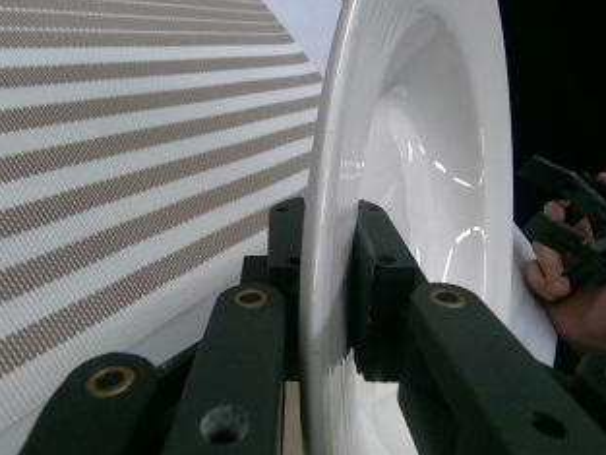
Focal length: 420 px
**Question:** How far off is point (155, 53) from point (22, 134) in inches? Round it.
**Answer:** ~4 in

**Question:** Does point (155, 53) fall at a range of less than 5 in from the camera? Return a boolean.
**Answer:** false

**Question:** What is the distance between the camera and point (30, 159) in inches? Round it.
**Answer:** ~7 in

**Question:** Which is closer to the camera if you compare point (22, 134) and point (204, 31)?
**Answer:** point (22, 134)

**Question:** From this vantage point, how far off is point (142, 213) in inches? Round it.
**Answer:** ~8 in

**Question:** Tell me the distance from the camera to point (593, 337). Use inches. Round it.
**Answer:** ~16 in

**Question:** How much distance separates the camera from point (41, 91) in inches? Round it.
**Answer:** ~8 in

